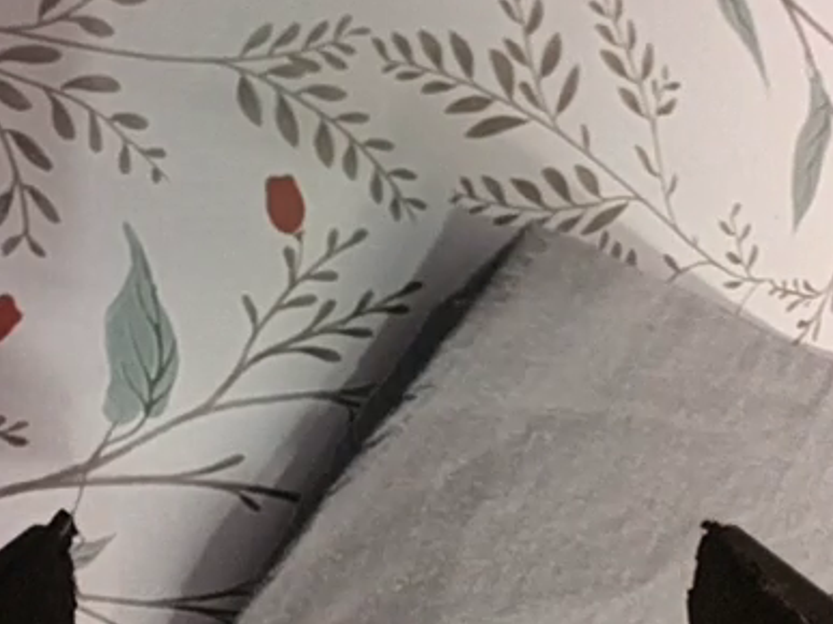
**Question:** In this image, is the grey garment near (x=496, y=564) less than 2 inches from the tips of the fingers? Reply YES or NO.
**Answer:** NO

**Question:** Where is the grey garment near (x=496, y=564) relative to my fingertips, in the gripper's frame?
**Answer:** 1.0 inches to the right / 1.9 inches down / 1.5 inches forward

